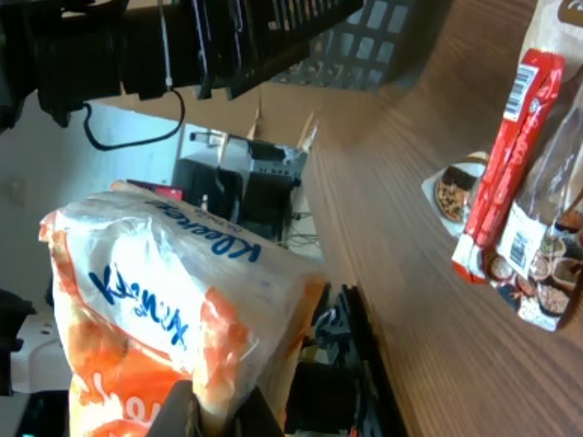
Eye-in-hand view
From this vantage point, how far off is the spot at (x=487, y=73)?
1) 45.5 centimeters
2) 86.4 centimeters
1
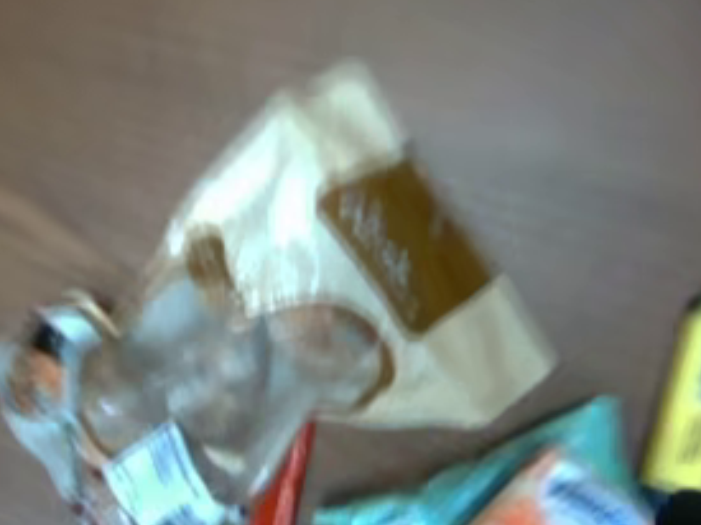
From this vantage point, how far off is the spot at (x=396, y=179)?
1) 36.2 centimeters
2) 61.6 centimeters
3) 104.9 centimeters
1
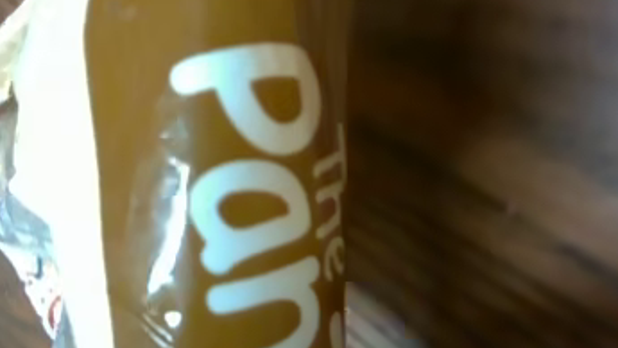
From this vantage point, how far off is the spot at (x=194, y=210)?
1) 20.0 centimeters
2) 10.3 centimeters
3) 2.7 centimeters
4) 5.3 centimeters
4
